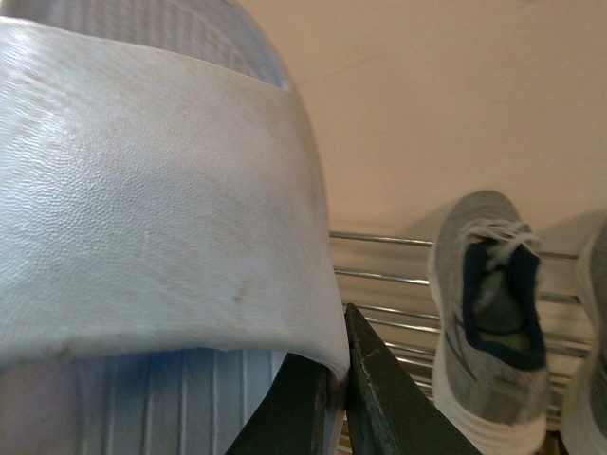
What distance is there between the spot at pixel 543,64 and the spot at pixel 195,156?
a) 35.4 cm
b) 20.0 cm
a) 35.4 cm
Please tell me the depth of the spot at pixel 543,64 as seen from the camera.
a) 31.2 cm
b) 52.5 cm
a) 31.2 cm
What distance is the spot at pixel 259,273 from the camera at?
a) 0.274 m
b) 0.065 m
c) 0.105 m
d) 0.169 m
b) 0.065 m
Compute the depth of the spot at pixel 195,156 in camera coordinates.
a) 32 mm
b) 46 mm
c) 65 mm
c) 65 mm
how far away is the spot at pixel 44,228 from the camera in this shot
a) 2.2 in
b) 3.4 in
a) 2.2 in
